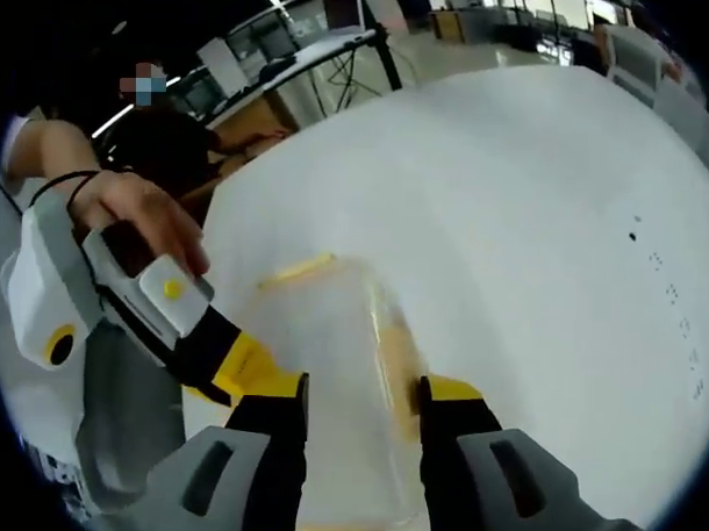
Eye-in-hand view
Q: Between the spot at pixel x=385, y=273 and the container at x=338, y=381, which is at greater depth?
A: The spot at pixel x=385, y=273
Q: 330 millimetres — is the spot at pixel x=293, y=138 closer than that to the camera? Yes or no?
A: No
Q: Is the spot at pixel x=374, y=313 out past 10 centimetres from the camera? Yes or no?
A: Yes
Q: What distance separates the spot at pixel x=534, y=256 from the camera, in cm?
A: 17.6 centimetres
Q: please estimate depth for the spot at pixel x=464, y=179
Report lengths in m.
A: 0.246 metres
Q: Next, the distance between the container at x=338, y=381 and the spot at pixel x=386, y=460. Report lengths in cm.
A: 7.9 centimetres
